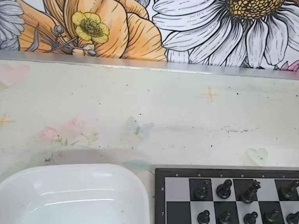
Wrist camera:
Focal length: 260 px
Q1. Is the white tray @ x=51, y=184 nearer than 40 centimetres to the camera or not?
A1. yes

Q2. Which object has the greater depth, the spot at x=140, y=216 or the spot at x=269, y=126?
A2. the spot at x=269, y=126

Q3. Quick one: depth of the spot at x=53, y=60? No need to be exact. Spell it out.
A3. fifty-three centimetres

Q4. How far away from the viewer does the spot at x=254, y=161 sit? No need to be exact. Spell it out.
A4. forty centimetres

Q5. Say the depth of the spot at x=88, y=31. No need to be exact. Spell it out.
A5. fifty-two centimetres

